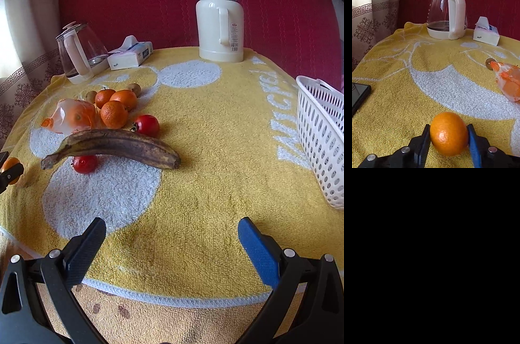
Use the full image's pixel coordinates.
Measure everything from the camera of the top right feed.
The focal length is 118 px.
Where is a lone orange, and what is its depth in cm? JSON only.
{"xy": [449, 133], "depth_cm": 9.5}
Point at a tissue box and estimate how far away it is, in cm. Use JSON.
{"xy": [486, 34], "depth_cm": 35.2}
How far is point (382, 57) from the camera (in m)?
0.254
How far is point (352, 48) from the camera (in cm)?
41.2
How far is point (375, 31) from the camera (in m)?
0.524
